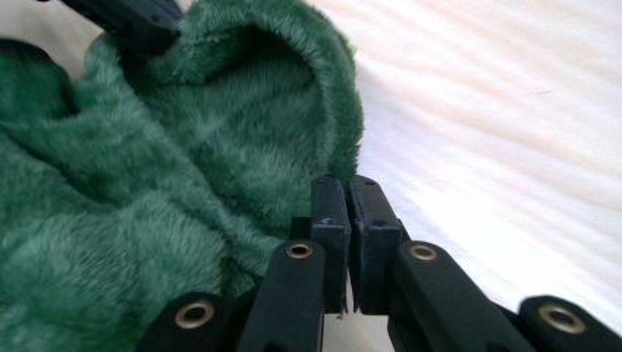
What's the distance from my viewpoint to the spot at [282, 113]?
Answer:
~130 millimeters
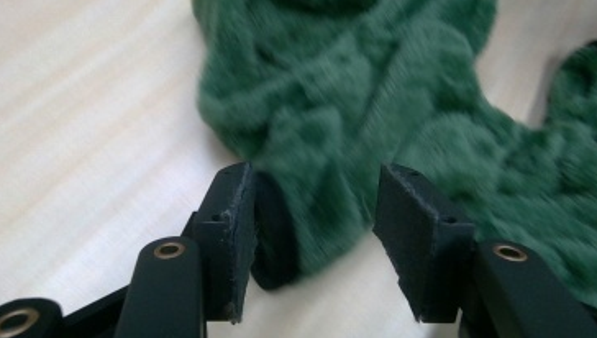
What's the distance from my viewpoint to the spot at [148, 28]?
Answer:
~212 millimeters
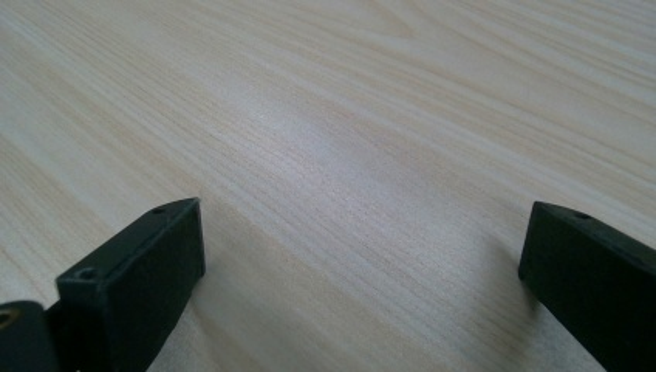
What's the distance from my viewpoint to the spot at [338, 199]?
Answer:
~109 millimeters
